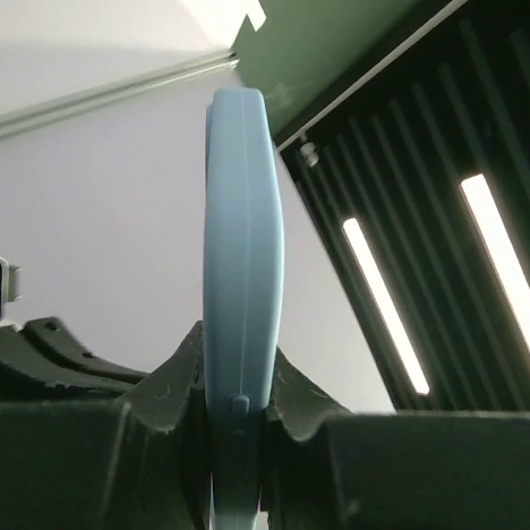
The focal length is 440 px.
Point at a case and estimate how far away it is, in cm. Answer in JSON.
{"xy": [241, 261], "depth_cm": 7.6}
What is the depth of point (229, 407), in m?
0.085
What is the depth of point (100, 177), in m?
0.832
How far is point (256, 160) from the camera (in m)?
0.084
